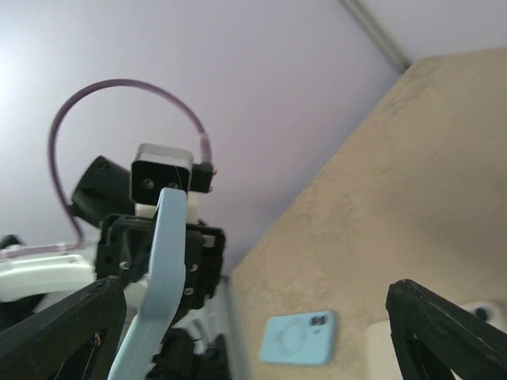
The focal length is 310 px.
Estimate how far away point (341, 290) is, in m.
0.483
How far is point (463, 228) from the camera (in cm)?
38.8
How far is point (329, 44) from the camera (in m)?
0.728
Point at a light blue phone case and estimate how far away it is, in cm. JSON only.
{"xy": [298, 340], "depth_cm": 48.0}
